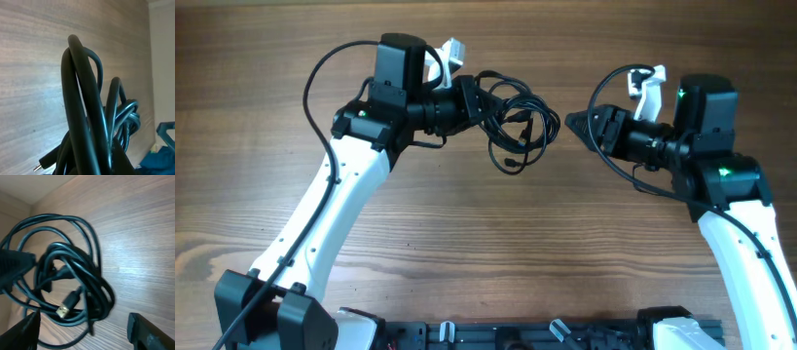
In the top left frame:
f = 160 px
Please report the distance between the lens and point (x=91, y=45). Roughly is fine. About 46 centimeters.
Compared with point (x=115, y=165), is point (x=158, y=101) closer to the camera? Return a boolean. False
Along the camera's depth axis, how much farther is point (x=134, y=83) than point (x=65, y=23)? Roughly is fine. About 28 centimeters.
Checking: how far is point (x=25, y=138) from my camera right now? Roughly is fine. About 32 centimeters.
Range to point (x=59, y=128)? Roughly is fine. About 38 centimeters.
